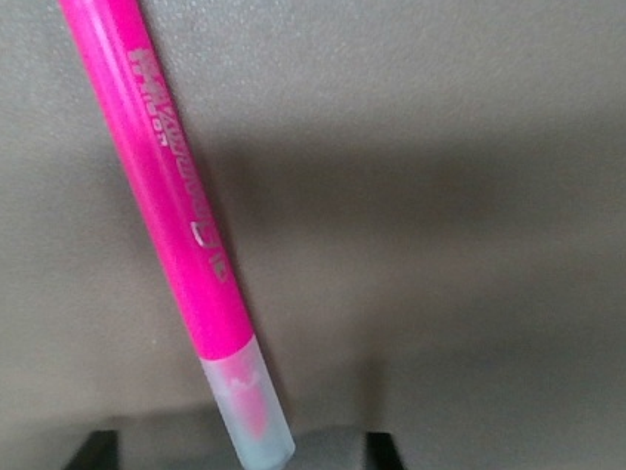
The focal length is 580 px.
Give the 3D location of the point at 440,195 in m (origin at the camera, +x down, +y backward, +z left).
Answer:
(-0.010, -0.147, -0.032)

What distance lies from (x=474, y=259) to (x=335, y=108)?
0.054 meters

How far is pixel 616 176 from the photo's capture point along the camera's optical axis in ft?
0.481

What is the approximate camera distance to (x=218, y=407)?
0.161 m

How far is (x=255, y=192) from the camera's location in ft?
0.471

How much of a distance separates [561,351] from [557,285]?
0.020 m

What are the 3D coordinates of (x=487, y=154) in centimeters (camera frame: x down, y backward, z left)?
(-2.0, -14.4, -4.3)

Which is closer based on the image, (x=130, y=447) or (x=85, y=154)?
(x=85, y=154)

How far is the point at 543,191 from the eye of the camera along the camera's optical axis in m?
0.148

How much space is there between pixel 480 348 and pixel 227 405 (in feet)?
0.232

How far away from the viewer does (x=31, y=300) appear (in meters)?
0.146

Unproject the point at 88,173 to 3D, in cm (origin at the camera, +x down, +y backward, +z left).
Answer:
(-1.5, -13.7, 5.5)

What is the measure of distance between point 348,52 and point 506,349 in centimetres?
9.1

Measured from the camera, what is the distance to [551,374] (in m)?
0.164

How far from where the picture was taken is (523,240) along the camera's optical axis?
0.152 metres

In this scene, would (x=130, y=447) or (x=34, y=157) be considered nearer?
(x=34, y=157)

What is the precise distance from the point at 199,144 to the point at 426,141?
0.055 metres

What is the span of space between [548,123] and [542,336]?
2.29 inches

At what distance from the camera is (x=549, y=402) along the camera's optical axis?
0.545 ft

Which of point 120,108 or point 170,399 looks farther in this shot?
point 170,399

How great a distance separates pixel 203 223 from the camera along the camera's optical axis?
0.135 m
